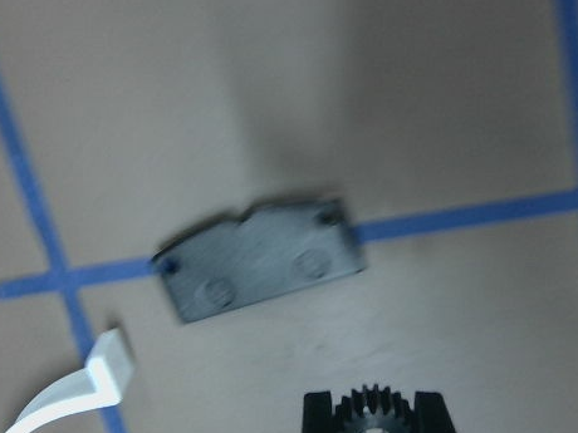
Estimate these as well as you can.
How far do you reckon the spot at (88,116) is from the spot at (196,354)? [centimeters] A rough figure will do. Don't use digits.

Twelve centimetres

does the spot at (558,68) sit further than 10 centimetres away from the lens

Yep

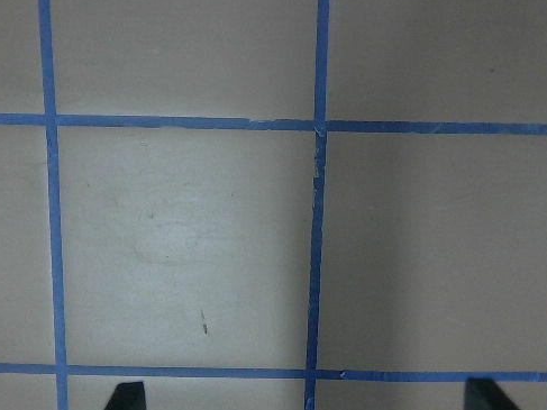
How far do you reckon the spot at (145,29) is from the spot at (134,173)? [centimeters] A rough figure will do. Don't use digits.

Thirteen centimetres

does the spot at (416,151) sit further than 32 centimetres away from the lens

Yep

